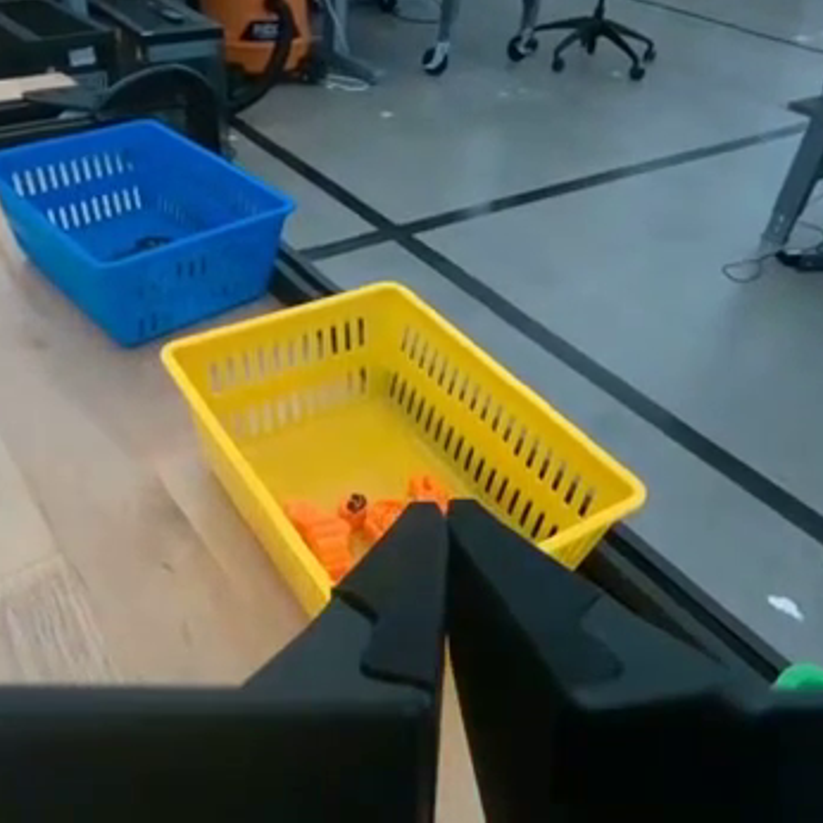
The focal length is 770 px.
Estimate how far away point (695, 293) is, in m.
2.12
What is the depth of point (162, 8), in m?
2.25
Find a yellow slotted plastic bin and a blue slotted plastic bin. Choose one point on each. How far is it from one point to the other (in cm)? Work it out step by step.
Yellow slotted plastic bin: pixel (350, 398), depth: about 36.0 cm
Blue slotted plastic bin: pixel (146, 224), depth: about 48.6 cm
Offset in the image plane: about 17.1 cm
Depth offset = 48.6 - 36.0 = 12.6 cm
Total distance = sqrt(offset in the image plane^2 + depth offset^2) = sqrt(17.1^2 + 12.6^2) = 21.2 cm
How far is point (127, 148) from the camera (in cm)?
47.4
